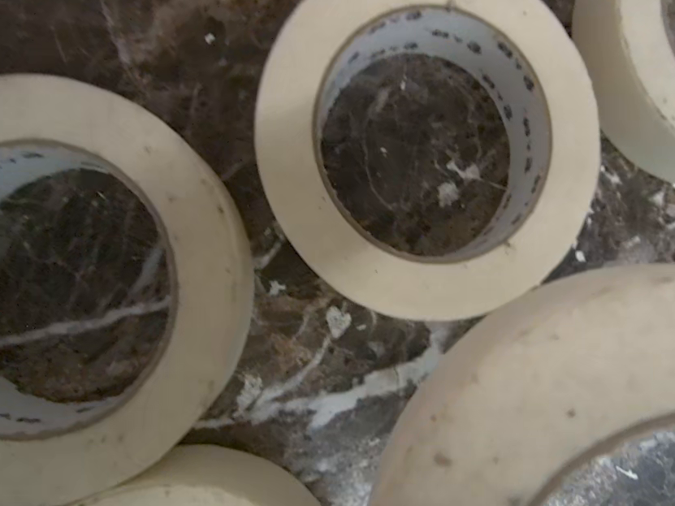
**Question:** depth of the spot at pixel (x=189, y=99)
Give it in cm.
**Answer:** Roughly 21.0cm from the viewpoint.

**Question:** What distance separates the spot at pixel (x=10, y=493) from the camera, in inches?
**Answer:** Roughly 6.7in.

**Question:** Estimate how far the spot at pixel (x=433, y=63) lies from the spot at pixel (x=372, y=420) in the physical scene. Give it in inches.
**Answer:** That's roughly 5.2in.

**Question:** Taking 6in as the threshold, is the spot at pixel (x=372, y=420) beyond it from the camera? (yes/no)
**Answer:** yes

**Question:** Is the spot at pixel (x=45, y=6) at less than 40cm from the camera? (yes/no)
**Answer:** yes

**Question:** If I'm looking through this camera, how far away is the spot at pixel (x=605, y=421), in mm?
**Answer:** Estimated at 72mm.

